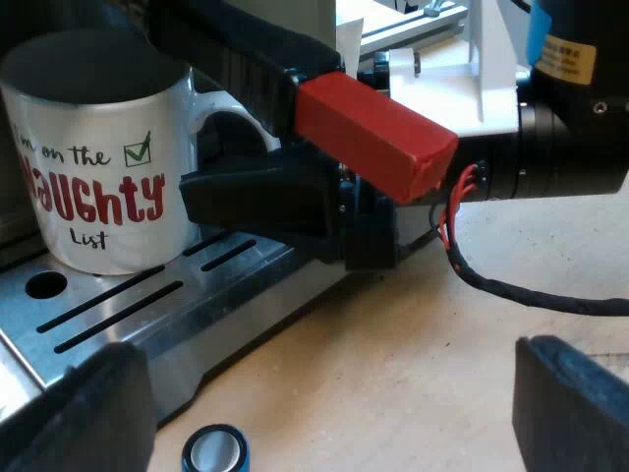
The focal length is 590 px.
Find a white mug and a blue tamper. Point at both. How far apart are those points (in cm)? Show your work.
White mug: pixel (98, 167), depth ≈ 25.6 cm
Blue tamper: pixel (214, 450), depth ≈ 22.3 cm
Offset in the image plane ≈ 12.3 cm
Depth offset = 25.6 − 22.3 = 3.3 cm
Distance = √(offset in the image plane² + depth offset²) = √(12.3² + 3.3²) = 12.7 cm
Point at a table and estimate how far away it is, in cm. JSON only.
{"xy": [413, 354], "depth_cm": 35.4}
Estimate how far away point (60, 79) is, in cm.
27.1
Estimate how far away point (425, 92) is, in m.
0.270
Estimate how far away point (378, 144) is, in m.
0.160
